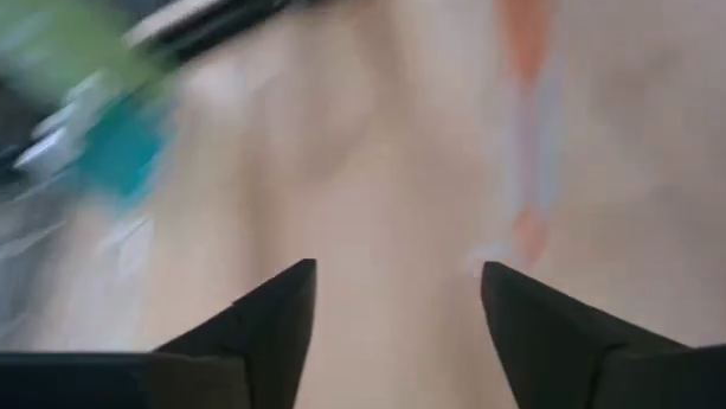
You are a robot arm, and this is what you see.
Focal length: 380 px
Prompt: Of the point at (x=27, y=401) and the point at (x=161, y=331), which sits deeper in the scene?
Response: The point at (x=161, y=331), by depth.

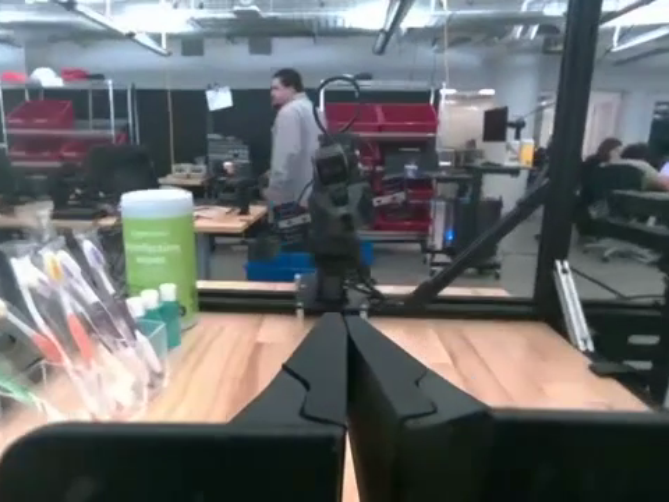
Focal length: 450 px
Prompt: Of the point at (x=74, y=193) and the point at (x=438, y=154), which sits deeper in the scene?
Response: The point at (x=438, y=154), by depth.

